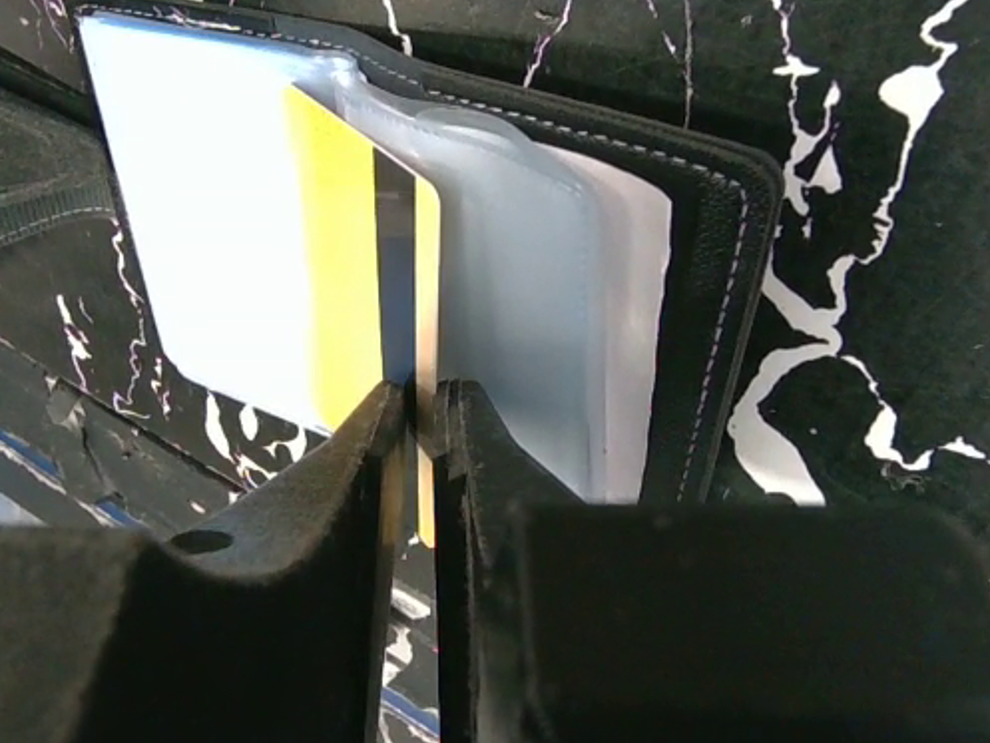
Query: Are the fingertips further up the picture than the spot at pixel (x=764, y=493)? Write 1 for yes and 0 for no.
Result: 1
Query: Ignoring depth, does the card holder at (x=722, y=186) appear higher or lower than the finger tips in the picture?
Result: higher
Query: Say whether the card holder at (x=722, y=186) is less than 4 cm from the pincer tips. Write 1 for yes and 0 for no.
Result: 0
